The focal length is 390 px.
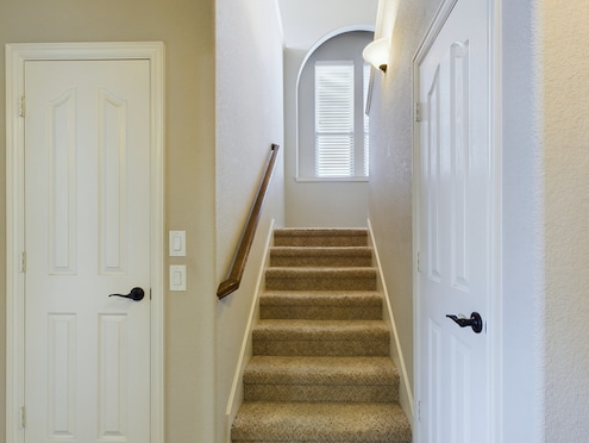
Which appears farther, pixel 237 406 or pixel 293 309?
pixel 293 309

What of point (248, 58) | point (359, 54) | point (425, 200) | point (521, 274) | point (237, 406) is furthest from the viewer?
point (359, 54)

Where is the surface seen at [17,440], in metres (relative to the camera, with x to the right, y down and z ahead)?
(-1.26, 1.00, 1.87)

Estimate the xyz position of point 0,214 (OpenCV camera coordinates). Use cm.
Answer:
(-134, -3, 188)

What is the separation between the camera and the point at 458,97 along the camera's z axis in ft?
4.22

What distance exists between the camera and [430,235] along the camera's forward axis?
5.32ft

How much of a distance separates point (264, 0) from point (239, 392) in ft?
9.80

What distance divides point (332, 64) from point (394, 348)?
3.70 metres

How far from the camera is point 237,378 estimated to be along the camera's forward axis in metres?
2.13

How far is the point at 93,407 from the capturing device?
1.85 metres

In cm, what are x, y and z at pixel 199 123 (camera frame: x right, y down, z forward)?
(-43, -44, 181)

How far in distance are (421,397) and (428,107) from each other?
50.7 inches

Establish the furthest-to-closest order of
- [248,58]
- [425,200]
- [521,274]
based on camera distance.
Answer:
[248,58]
[425,200]
[521,274]

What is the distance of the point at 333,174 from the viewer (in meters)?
4.86

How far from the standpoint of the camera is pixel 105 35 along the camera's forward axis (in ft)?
6.03

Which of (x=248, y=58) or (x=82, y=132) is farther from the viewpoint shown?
(x=248, y=58)

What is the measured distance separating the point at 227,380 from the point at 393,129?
5.60ft

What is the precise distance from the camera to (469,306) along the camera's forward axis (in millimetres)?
1190

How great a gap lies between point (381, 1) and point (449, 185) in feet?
7.14

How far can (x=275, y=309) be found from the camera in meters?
2.78

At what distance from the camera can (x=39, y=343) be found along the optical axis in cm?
188

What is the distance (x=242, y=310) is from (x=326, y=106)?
10.9 feet

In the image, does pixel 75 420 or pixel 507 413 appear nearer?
pixel 507 413
